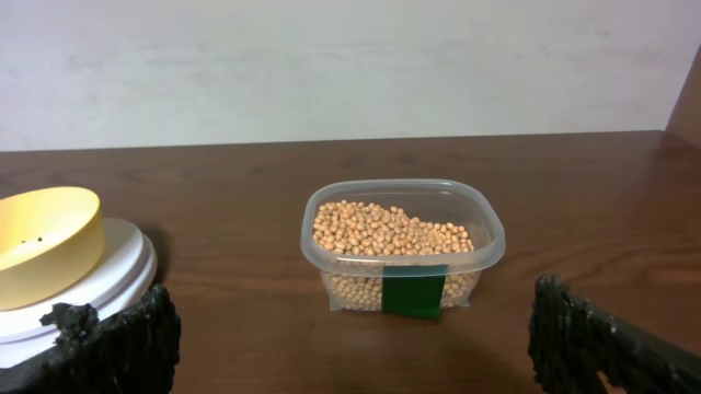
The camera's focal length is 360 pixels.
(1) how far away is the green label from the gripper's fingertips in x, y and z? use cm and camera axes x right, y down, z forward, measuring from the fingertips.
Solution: (4.9, 3.7, 17.1)
